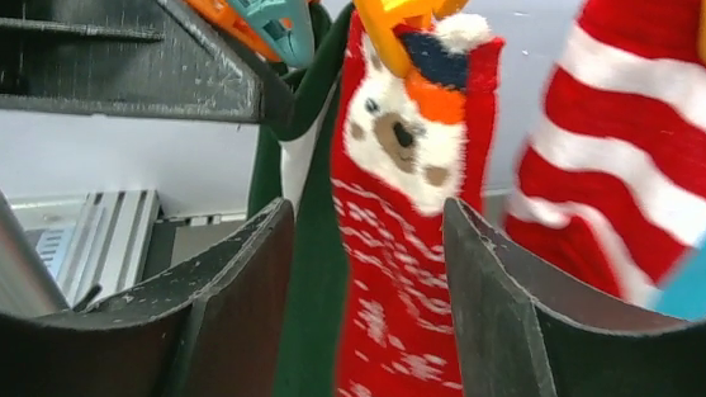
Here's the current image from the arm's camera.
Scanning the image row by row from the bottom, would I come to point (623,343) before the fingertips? yes
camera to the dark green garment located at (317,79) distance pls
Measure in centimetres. 26.4 cm
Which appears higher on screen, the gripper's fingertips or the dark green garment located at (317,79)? the dark green garment located at (317,79)
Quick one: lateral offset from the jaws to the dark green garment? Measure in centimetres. left 2.9 cm
